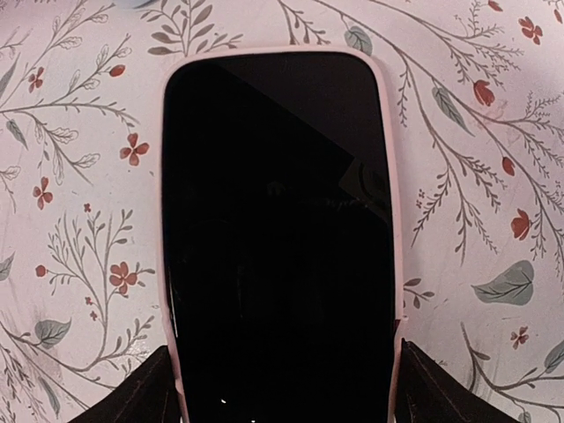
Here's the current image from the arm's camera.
Tell me the distance from the viewpoint to the spot at 236,56. Measure in inches.
3.7 in
How far is the spot at 515,195 from me, looking through this camera? Measure in inches.
3.8 in
Range to the spot at 411,241? Measure in inches.
3.9 in
Find the distance between the spot at 515,195 and the spot at 404,306. Measure in inches.
2.5 in
